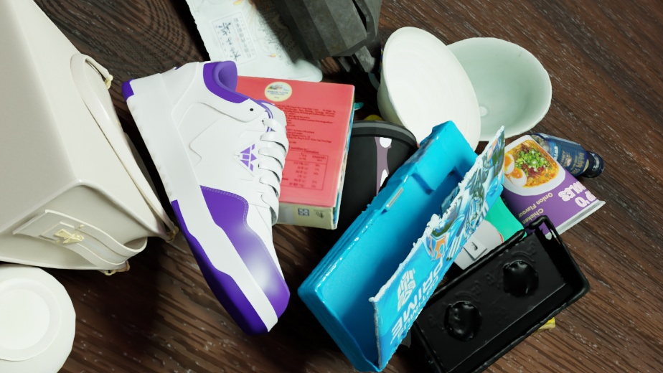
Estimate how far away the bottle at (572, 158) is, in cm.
97.4
